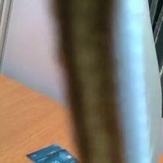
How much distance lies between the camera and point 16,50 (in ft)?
3.106

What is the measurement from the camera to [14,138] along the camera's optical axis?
66.7 centimetres

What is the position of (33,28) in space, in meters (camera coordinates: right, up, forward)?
(-0.133, 0.151, 0.901)

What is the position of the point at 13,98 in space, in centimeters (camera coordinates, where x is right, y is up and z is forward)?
(-17.8, -4.9, 82.6)

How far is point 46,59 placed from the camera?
2.980 ft

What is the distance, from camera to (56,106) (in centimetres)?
84.9

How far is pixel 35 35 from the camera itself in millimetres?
904

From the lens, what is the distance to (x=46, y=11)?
87.0 centimetres

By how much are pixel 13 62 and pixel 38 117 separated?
0.264 m

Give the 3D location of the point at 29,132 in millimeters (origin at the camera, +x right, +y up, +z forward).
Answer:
(-119, -120, 701)

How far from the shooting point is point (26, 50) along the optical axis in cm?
93.1

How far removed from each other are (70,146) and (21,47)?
0.385 metres

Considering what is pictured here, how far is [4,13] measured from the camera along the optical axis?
2.997ft

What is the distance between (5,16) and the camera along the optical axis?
0.918m
